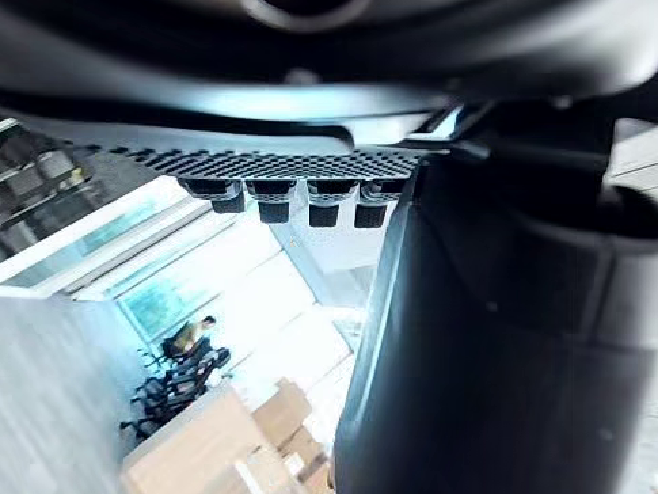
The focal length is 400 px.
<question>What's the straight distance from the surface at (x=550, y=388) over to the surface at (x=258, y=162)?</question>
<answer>Roughly 6.0 cm</answer>
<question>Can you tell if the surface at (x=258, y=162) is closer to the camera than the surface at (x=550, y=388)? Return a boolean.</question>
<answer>False</answer>
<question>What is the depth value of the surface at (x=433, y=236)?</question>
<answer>Roughly 4.9 cm</answer>
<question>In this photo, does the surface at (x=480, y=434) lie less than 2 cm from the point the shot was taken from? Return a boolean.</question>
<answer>False</answer>
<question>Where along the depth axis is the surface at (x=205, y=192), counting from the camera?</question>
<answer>Roughly 13.2 cm</answer>
